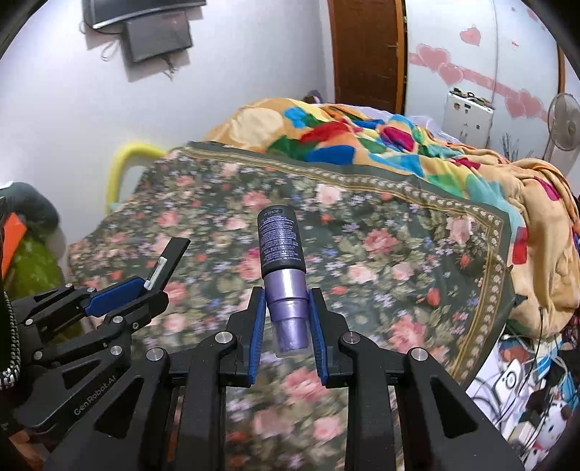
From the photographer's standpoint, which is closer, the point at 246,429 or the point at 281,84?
the point at 246,429

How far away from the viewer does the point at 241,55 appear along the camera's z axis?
4.058ft

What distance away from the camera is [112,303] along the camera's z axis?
122 mm

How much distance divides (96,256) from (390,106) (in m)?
2.757

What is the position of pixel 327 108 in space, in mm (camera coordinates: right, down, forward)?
(170, -562, 875)

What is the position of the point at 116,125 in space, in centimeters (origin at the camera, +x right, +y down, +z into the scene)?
(-90.0, -58.5, 80.6)

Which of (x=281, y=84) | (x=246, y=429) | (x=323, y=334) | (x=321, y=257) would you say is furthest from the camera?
(x=281, y=84)

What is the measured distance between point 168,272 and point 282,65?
84.20 inches

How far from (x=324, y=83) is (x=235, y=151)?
236.8 centimetres

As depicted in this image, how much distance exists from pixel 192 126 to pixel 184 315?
1.314 m

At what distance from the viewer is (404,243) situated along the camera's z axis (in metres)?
0.343

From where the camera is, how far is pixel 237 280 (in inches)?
14.18

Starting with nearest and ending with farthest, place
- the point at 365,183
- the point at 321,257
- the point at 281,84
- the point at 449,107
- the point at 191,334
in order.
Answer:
the point at 191,334 < the point at 321,257 < the point at 365,183 < the point at 449,107 < the point at 281,84

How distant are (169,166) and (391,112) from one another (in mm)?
2435

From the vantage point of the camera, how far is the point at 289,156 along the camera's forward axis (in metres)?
0.576

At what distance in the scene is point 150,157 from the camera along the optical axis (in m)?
1.042

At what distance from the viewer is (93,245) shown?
1.466ft

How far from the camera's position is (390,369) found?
64 mm

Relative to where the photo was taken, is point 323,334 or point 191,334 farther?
point 191,334

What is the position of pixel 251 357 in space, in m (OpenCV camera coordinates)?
(-0.014, 0.044, 0.071)

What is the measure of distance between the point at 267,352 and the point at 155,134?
130.2 cm

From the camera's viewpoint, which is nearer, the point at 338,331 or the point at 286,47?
the point at 338,331

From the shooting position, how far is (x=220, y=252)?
0.407 meters
